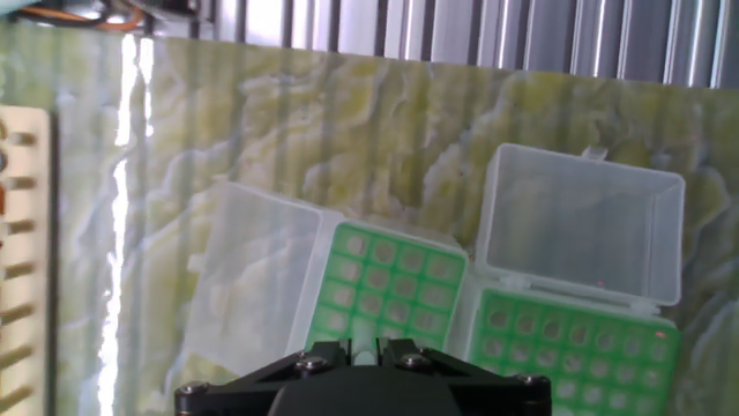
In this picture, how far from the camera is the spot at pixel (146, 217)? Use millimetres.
459 millimeters.
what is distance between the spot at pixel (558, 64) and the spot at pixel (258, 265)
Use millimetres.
Looks like 309 millimeters.
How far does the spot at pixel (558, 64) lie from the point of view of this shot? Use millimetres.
Looks like 441 millimeters.
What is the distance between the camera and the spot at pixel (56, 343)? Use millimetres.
Around 471 millimeters.
